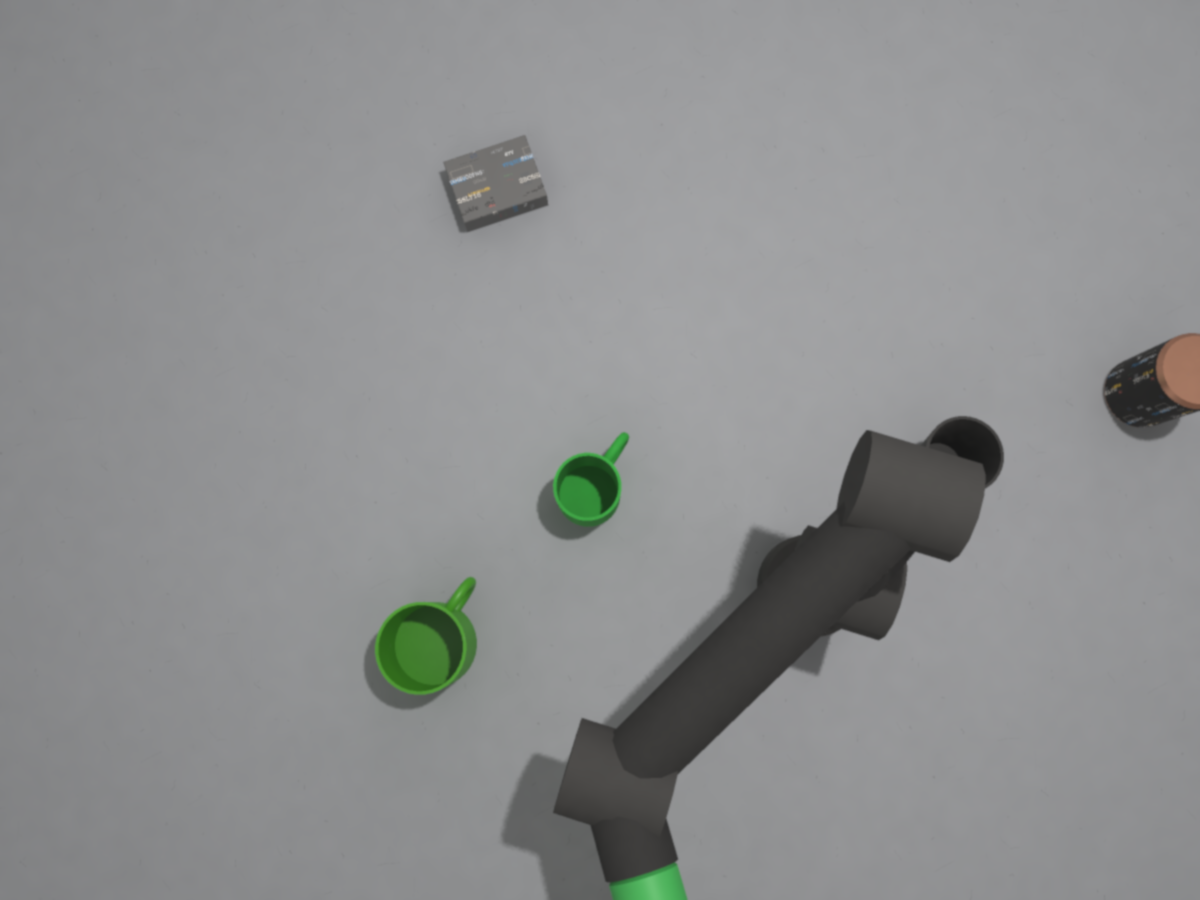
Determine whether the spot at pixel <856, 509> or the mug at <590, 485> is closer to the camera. spot at pixel <856, 509>
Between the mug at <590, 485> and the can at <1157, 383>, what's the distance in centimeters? 55.6
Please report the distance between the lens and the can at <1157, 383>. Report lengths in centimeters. 96.5
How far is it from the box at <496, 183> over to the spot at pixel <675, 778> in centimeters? 63.2
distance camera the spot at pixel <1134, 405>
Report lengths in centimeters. 101.8
